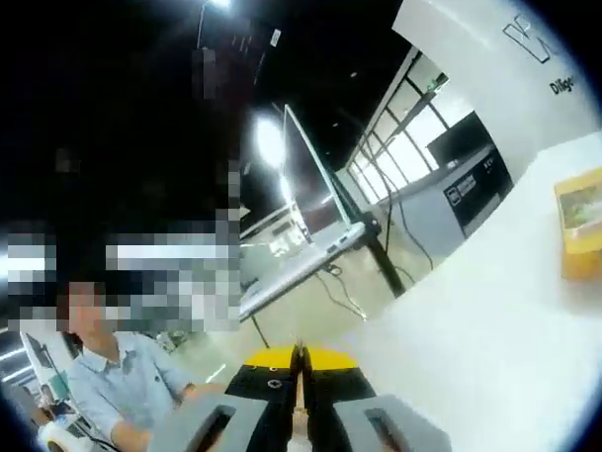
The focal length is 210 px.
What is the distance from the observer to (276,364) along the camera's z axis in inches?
3.28

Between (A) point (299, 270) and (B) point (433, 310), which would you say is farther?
(A) point (299, 270)

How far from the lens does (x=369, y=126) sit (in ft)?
13.459

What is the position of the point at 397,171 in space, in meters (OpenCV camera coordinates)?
(2.121, -1.239, 4.174)

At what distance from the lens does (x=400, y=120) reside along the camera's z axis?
333.2 cm

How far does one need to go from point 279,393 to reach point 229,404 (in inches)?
0.79

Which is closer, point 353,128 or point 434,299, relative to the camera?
point 434,299

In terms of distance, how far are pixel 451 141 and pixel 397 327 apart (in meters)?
3.274

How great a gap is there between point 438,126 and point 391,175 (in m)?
1.871

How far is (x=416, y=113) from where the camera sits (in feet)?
9.440

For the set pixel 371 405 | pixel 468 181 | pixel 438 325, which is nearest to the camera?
pixel 371 405

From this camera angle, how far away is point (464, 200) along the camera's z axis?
4.915ft

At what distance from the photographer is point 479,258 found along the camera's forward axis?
0.232 meters

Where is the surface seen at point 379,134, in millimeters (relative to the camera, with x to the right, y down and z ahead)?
(1725, -2089, 4139)

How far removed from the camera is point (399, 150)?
384.6 cm

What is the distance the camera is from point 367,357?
0.208 metres

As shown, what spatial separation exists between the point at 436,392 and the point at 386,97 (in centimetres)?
431.4

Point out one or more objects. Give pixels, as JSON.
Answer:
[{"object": "light shirt", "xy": [118, 389]}, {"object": "yellow box", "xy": [588, 220]}, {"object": "white bench", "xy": [479, 325]}]
